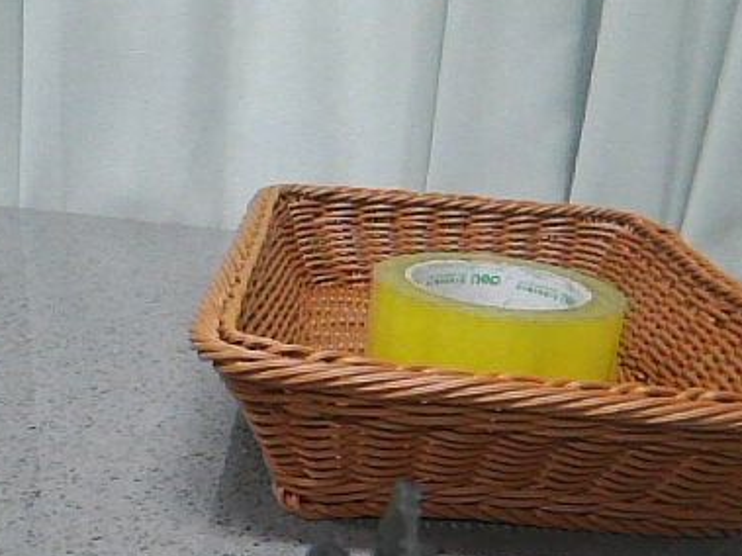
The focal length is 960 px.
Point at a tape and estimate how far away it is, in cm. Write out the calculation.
Position in the image: (478, 312)
Endpoints: (372, 301), (622, 326)
Span in pixels = √((622 − 372)² + (326 − 301)²) = 251 px
True span ≈ 10.3 cm
Depth = focal length × true span ÷ span in pixels = 960 × 10.3 ÷ 251 = 39.4 cm
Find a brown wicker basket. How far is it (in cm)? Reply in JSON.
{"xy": [735, 404], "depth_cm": 29.8}
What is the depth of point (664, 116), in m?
0.744
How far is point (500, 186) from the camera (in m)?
0.763
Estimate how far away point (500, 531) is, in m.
0.344
